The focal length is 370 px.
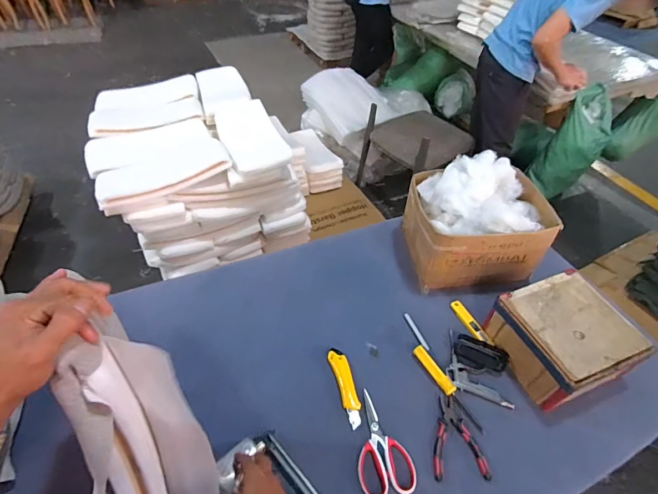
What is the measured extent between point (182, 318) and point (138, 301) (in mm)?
104

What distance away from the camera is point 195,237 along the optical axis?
148.2cm

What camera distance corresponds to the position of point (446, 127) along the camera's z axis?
2.03m

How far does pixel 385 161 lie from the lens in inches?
93.36

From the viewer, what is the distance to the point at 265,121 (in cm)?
151.0

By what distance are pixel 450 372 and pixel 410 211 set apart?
1.394 ft

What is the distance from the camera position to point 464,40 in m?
2.40

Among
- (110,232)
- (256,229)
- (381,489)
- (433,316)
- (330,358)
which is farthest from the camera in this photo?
(110,232)

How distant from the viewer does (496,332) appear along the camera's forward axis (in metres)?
0.83

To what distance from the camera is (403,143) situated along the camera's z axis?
1.99 m

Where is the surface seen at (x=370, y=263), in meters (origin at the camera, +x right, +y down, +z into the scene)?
(0.115, 0.046, 1.016)

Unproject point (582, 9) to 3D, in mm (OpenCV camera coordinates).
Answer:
(1016, -949, 1485)

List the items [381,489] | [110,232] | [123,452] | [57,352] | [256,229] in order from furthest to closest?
[110,232], [256,229], [381,489], [123,452], [57,352]

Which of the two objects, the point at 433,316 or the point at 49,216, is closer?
the point at 433,316

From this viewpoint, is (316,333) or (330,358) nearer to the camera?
(330,358)

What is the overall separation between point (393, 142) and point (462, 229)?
1266mm

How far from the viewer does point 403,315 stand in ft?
2.97

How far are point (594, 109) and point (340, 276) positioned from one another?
1.82m

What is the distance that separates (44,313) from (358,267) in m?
0.75

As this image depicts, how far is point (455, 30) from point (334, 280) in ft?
7.26

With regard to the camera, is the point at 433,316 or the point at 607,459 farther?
the point at 433,316

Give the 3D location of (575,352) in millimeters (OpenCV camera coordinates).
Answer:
(478, 204, 719)

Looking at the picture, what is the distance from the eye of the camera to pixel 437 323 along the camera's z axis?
88.7 cm
